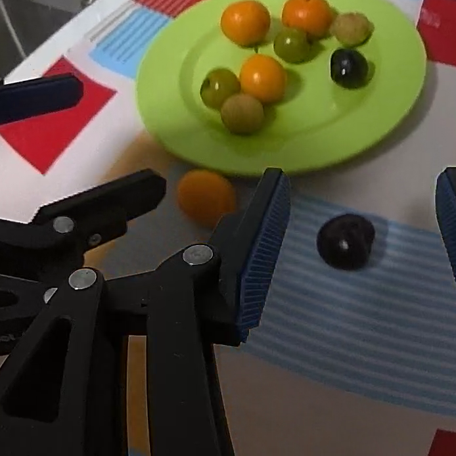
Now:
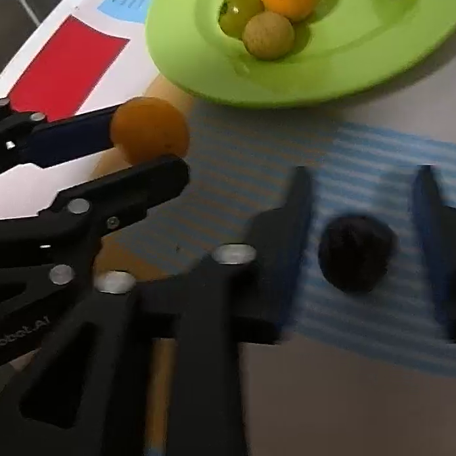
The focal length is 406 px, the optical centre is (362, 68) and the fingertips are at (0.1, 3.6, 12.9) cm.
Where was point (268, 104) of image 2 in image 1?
[237, 173]
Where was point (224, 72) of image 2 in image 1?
[201, 138]
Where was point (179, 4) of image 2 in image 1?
[166, 68]
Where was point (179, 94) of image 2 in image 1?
[160, 153]
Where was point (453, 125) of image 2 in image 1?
[391, 205]
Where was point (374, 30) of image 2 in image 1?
[331, 117]
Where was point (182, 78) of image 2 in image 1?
[165, 138]
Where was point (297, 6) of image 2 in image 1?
[269, 91]
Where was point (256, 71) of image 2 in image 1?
[229, 142]
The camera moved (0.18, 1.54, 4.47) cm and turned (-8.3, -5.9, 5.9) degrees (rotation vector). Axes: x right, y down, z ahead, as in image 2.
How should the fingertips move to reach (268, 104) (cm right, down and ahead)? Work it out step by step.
In image 1: (237, 173)
Lens distortion: too large to triangulate
Depth: about 17.8 cm
Right of the camera = (x - centre x) * depth / focal length = (268 - 362) * 17.8 / 406 = -4.1 cm
Down from the camera = (y - centre y) * depth / focal length = (104 - 68) * 17.8 / 406 = 1.6 cm
Offset = (right, down, depth) - fingertips = (-4.1, 1.6, 17.8) - (0.1, 3.6, 12.9) = (-4.2, -2.0, 4.9) cm
Between the fingers? no
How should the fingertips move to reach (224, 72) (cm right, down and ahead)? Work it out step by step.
In image 1: (201, 138)
Lens distortion: too large to triangulate
Depth: about 20.2 cm
Right of the camera: about -7.2 cm
Down from the camera: about 0.2 cm
Offset = (right, down, depth) - fingertips = (-7.2, 0.2, 20.2) - (0.1, 3.6, 12.9) = (-7.3, -3.4, 7.3) cm
Between the fingers? no
